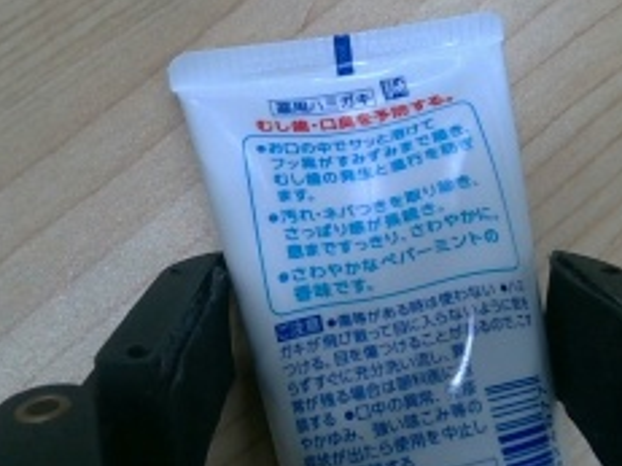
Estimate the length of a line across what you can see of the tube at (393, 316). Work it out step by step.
Real span ≈ 4.1 cm
Edges: (248, 338), (538, 295)
Span in pixels = √((538 − 248)² + (338 − 295)²) = 293 px
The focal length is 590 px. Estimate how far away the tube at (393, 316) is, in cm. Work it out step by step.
Depth = focal length × real span / span in pixels = 590 × 4.1 / 293 = 8.3 cm
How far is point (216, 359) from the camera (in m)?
0.083
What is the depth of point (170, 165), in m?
0.110
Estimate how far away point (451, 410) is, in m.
0.084
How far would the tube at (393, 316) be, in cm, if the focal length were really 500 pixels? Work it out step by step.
Depth = focal length × real span / span in pixels = 500 × 4.1 / 293 = 7.0 cm
